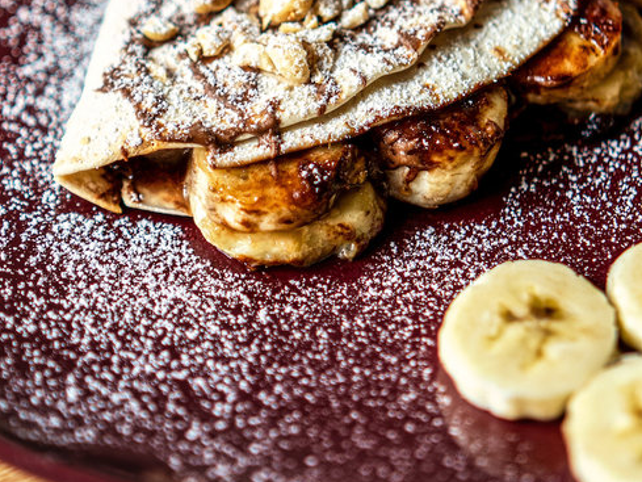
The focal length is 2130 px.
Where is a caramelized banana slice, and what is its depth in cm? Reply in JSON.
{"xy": [302, 239], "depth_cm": 36.2}
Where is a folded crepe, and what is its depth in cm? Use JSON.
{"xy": [323, 0], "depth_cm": 38.0}
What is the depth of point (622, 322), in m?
0.34
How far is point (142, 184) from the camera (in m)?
0.38
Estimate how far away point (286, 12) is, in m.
0.38
